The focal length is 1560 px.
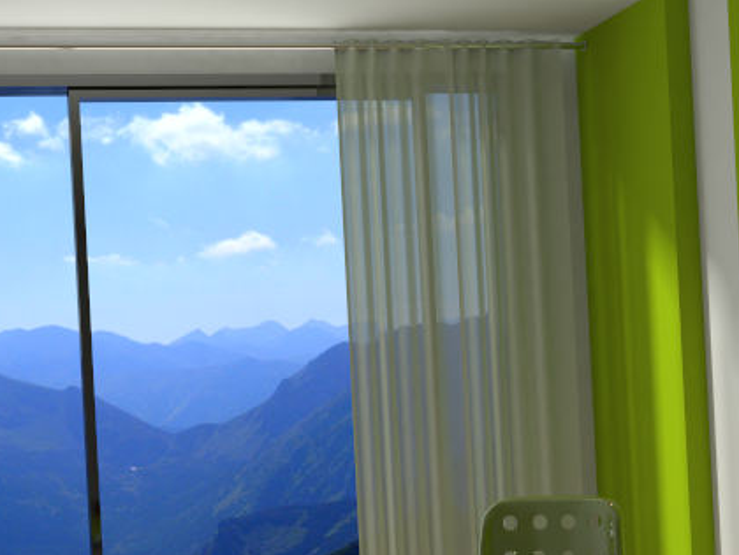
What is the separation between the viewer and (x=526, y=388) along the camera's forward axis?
6.80 meters

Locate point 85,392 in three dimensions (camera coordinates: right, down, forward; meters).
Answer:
(-1.18, 0.48, 6.45)

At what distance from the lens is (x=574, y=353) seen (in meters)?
6.83

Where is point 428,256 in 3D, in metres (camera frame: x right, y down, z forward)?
(0.25, -0.09, 6.69)

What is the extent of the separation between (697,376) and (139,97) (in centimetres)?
257

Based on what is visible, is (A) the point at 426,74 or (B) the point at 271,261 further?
(B) the point at 271,261

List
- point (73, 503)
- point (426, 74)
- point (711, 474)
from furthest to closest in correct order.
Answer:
point (73, 503)
point (426, 74)
point (711, 474)

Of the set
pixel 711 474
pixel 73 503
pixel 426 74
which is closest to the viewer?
pixel 711 474

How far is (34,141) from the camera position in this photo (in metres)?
12.6

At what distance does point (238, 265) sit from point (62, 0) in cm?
693

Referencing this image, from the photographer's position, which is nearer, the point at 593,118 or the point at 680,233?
the point at 680,233

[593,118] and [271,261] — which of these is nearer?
[593,118]

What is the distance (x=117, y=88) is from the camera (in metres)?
6.58

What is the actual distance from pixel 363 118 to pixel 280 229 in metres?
6.16

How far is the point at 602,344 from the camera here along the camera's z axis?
271 inches

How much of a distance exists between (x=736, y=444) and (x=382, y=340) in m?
1.55

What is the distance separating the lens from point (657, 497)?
6385 millimetres

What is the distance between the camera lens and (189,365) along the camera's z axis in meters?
12.7

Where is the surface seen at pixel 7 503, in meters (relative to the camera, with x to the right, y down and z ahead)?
(-2.89, 1.80, 12.28)

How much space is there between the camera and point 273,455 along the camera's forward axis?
1270 cm

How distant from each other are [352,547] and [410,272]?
634cm

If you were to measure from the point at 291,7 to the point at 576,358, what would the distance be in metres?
2.03

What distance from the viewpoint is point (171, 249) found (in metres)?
12.8
